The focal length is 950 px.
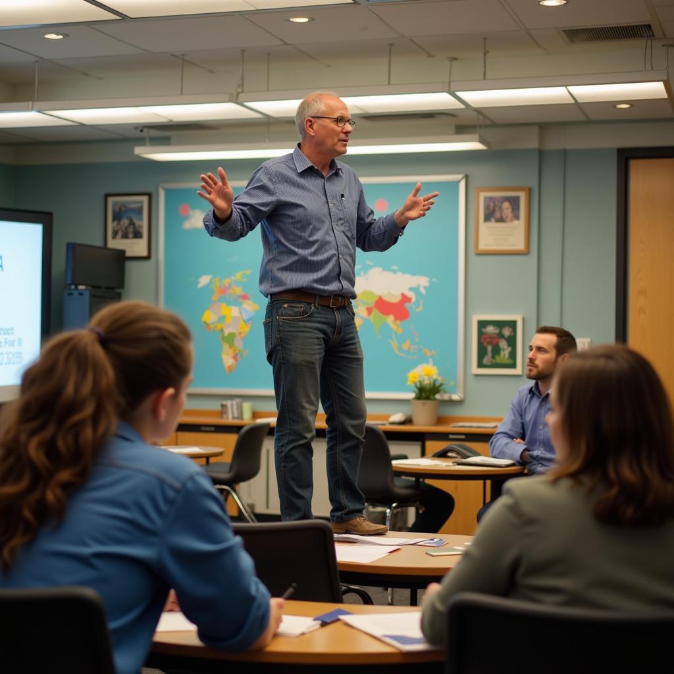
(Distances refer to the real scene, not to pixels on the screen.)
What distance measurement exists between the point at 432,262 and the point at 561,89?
2.17 meters

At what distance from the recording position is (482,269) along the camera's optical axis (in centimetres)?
767

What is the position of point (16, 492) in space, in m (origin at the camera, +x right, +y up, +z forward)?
(-0.51, -0.25, 1.51)

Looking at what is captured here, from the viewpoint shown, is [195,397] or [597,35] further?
[195,397]

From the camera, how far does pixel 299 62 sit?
701 cm

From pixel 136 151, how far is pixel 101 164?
1485mm

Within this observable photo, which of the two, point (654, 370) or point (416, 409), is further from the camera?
point (416, 409)

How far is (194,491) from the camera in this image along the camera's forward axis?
1568mm

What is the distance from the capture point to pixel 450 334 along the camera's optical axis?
304 inches

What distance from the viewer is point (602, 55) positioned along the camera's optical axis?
6.58m

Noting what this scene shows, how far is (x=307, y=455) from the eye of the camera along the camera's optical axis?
3.14 meters

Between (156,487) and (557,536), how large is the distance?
657 mm

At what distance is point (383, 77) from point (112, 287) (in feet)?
10.2

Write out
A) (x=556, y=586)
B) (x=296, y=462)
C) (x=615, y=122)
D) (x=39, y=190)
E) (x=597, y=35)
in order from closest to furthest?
(x=556, y=586)
(x=296, y=462)
(x=597, y=35)
(x=615, y=122)
(x=39, y=190)

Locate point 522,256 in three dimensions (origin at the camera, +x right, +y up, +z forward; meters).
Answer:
(1.48, 0.64, 7.57)

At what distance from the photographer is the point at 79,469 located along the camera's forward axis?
1539mm

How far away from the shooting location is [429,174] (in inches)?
308

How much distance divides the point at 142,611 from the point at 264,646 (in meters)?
0.22

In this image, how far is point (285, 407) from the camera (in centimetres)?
311

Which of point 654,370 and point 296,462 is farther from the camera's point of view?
point 296,462

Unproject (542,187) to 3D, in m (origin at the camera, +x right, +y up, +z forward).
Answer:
(1.64, 1.19, 7.59)

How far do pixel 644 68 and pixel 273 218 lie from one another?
4.15 metres

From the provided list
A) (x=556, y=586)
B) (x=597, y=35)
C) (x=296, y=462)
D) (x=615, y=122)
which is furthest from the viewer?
(x=615, y=122)
